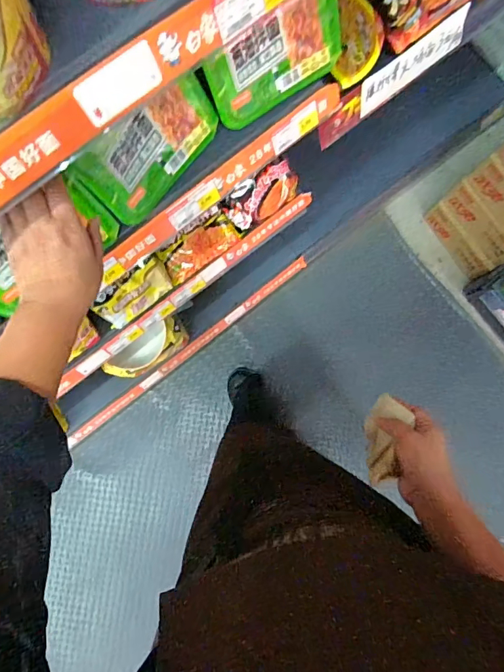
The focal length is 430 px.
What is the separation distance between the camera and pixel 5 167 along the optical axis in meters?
0.321

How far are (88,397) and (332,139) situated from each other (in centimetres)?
90.8

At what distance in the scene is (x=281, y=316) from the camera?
59.57 inches

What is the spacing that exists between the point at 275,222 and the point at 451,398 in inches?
51.89

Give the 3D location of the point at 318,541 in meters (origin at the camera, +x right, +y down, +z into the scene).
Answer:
(0.078, 0.241, 0.509)

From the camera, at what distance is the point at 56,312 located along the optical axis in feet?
1.233

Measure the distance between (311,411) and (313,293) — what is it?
16.01 inches

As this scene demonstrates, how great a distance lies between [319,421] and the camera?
1.414 meters

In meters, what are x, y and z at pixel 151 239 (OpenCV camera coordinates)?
(-0.134, -0.129, 0.579)

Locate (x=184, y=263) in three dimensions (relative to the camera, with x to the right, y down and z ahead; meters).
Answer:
(-0.131, -0.140, 0.833)

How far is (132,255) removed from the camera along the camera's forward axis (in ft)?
1.894

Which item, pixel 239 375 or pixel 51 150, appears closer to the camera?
pixel 51 150

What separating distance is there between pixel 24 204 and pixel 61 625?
4.704 ft

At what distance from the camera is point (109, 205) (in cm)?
51.5

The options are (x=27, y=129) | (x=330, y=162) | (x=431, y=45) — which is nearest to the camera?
(x=27, y=129)

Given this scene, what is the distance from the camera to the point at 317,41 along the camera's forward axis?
53.5cm

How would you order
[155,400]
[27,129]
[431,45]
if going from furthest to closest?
[155,400]
[431,45]
[27,129]

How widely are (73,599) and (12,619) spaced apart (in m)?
1.305

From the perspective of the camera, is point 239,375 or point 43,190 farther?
point 239,375

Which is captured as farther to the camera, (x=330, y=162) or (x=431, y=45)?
(x=330, y=162)

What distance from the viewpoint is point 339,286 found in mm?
1524

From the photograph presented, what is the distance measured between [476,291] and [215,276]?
942mm

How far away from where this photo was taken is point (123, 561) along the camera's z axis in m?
1.371
